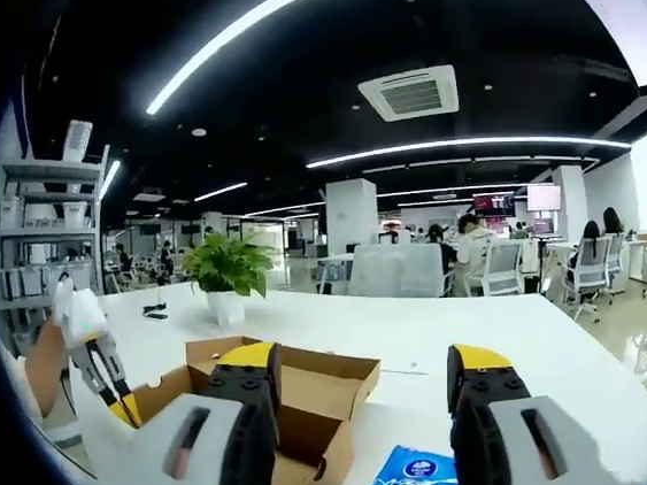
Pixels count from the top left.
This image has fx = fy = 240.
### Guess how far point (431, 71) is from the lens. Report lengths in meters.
1.612 meters

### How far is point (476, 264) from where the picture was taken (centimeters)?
215.4 centimeters

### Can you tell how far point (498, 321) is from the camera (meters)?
0.576 meters

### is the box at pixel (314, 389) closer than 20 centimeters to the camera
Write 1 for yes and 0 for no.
0

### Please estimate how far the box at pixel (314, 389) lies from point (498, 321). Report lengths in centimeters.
60.7 centimeters

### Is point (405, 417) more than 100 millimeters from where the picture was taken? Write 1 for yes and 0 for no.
1

